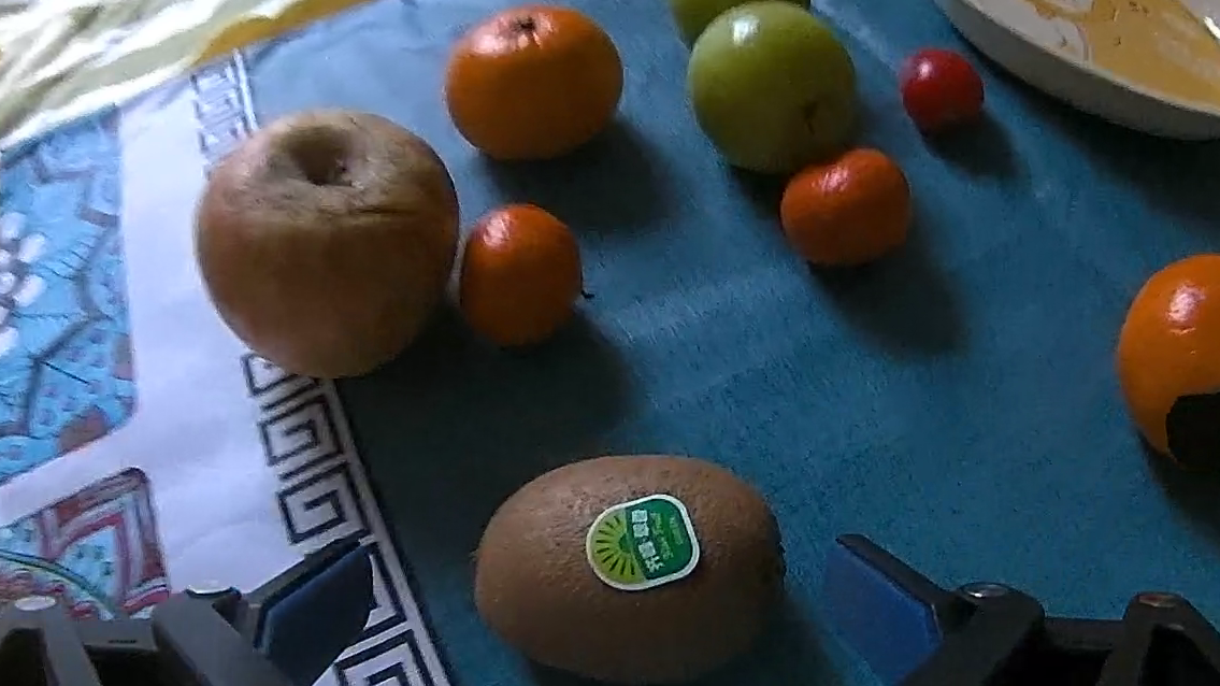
Tell me which of the kiwi and the red tomato is more distant from the lens.
=> the red tomato
Edge to edge, how wide is the small mandarin? Round it.
=> 3 cm
Could you tell me the width of the kiwi? Round it.
=> 6 cm
What is the distance between the brown apple near (x=326, y=241) and the bigger tangerine near (x=534, y=81), measured point to point? Round it.
=> 9 cm
